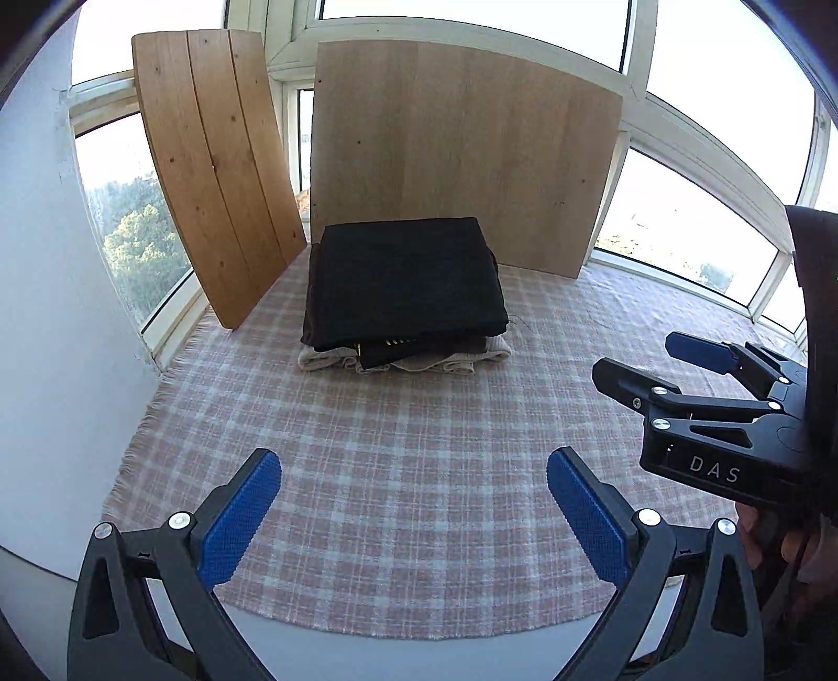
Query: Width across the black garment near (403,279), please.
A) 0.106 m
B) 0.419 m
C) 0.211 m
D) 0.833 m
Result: C)
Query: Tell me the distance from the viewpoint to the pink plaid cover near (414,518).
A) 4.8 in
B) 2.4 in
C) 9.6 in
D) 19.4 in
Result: C)
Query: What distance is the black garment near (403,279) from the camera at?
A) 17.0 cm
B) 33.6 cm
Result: B)
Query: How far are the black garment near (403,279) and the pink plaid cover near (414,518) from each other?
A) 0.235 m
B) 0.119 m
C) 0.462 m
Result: A)
